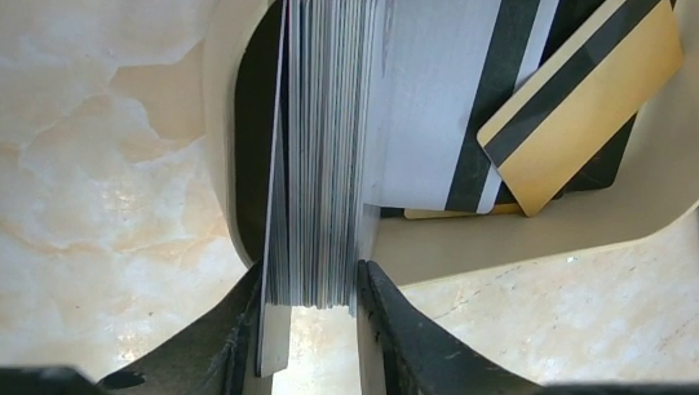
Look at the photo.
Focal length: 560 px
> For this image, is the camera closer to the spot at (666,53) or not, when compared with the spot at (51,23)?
no
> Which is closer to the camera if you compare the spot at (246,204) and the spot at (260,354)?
the spot at (260,354)
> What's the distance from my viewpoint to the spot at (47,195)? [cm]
16.3 cm
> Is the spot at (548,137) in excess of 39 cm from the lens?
no
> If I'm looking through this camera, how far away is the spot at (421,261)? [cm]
18.9 cm
